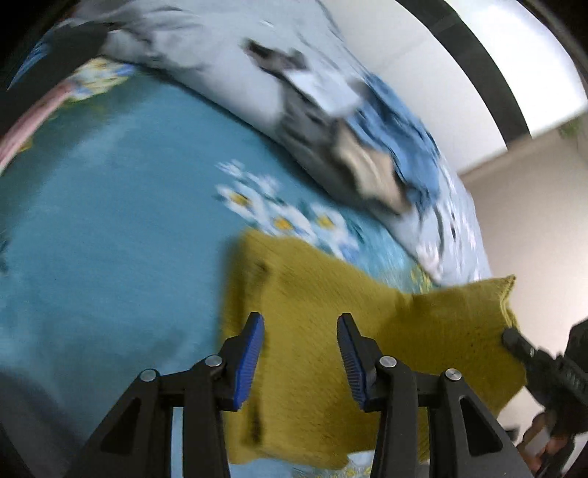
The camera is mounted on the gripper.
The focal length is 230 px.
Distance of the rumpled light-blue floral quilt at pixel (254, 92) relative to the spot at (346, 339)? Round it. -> The distance is about 15 in.
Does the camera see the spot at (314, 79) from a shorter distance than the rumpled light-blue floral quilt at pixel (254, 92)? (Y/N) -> N
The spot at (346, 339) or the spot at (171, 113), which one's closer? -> The spot at (346, 339), it seems.
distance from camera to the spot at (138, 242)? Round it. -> The camera is 8 in from the spot at (138, 242).
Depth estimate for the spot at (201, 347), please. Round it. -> The spot at (201, 347) sits about 8 in away.
